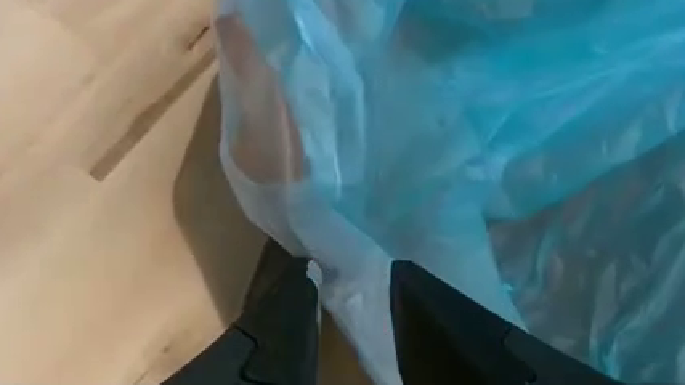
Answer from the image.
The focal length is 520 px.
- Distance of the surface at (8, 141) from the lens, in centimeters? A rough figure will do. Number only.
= 29
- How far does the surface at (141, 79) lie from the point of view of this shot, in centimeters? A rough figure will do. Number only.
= 33
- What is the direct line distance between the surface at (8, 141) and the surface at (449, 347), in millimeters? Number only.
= 306
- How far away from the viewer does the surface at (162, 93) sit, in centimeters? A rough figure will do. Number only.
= 33
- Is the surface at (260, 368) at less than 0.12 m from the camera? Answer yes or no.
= Yes.
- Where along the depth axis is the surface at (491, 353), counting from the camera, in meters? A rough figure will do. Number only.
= 0.07
